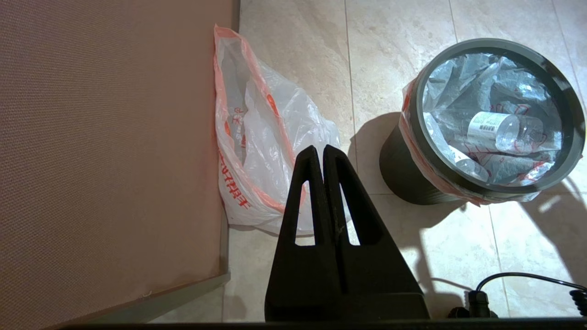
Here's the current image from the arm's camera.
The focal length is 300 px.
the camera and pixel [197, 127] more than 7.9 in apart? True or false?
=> True.
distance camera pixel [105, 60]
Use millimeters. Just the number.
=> 229
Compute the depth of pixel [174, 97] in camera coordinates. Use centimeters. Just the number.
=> 36
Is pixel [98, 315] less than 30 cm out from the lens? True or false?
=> True.
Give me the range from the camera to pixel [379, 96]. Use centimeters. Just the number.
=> 80
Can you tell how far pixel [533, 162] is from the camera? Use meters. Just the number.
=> 0.47
